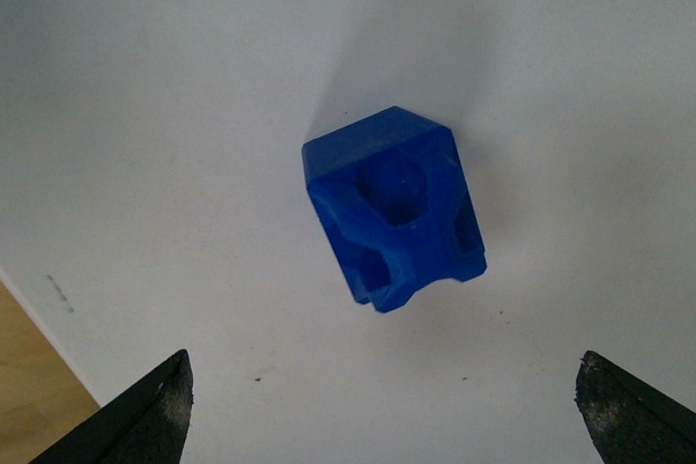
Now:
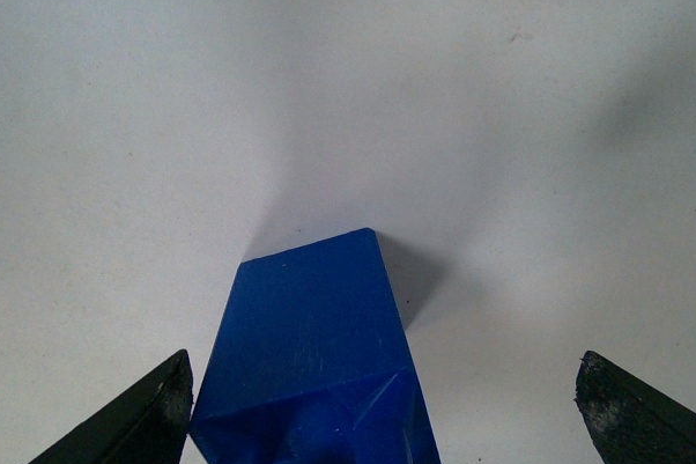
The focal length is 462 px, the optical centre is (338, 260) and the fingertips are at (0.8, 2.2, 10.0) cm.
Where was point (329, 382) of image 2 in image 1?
[396, 143]
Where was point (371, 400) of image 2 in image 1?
[425, 148]
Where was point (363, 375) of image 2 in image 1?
[417, 134]
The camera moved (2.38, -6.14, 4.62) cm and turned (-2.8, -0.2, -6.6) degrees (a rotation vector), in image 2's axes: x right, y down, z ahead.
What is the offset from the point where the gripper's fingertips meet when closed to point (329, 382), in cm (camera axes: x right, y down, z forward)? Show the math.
Match in image 1: (396, 143)
Lens distortion: small
Corrected for the turn = (396, 143) rotated by (2.8, 0.2, 6.6) degrees = (413, 126)
Disparity in y = 126 - 382 = -256 px
Pixels from centre = 126 - 260 = -134 px
Depth = (focal length × move down - pixels from centre × move ahead) / disparity = (462 × (-6.14) - (-134) × 4.62) / (-256) = (-2836.68 - (-619.08)) / (-256) = -2217.6 / (-256) = 8.7 cm
Right of the camera = (x - centre x) × depth / focal length = (329 - 338) × 8.7 / 462 = -0.2 cm
Down from the camera = (y - centre y) × depth / focal length = (382 - 260) × 8.7 / 462 = 2.3 cm
From the fingertips = (right, down, depth) - fingertips = (-0.2, 2.3, 8.7) - (0.8, 2.2, 10.0) = (-1.0, 0.1, -1.3) cm
If I closed now, would that point be between the fingertips? yes
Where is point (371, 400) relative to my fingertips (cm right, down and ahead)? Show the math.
Match in image 1: (425, 148)
Lens distortion: small
Corrected for the turn = (425, 148) rotated by (2.8, 0.2, 6.6) degrees = (442, 135)
Disparity in y = 135 - 400 = -265 px
Pixels from centre = 135 - 260 = -125 px
Depth = (focal length × move down - pixels from centre × move ahead) / disparity = (462 × (-6.14) - (-125) × 4.62) / (-265) = (-2836.68 - (-577.5)) / (-265) = -2259.18 / (-265) = 8.5 cm
Right of the camera = (x - centre x) × depth / focal length = (371 - 338) × 8.5 / 462 = 0.6 cm
Down from the camera = (y - centre y) × depth / focal length = (400 - 260) × 8.5 / 462 = 2.6 cm
From the fingertips = (right, down, depth) - fingertips = (0.6, 2.6, 8.5) - (0.8, 2.2, 10.0) = (-0.2, 0.4, -1.5) cm
If I closed now, would that point be between the fingertips? yes
